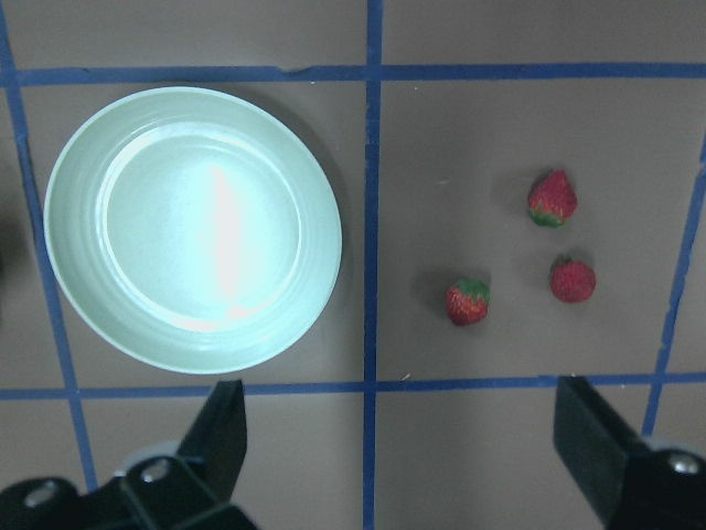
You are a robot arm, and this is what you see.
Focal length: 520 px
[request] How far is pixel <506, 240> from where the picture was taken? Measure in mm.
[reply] 381 mm.
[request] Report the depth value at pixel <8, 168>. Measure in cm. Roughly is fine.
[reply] 35 cm.
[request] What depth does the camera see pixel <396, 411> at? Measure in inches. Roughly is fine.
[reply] 17 in.
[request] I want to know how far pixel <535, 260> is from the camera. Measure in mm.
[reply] 387 mm.
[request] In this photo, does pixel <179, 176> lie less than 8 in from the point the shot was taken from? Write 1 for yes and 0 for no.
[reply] 0
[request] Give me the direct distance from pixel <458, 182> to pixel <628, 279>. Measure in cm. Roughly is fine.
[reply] 16 cm.
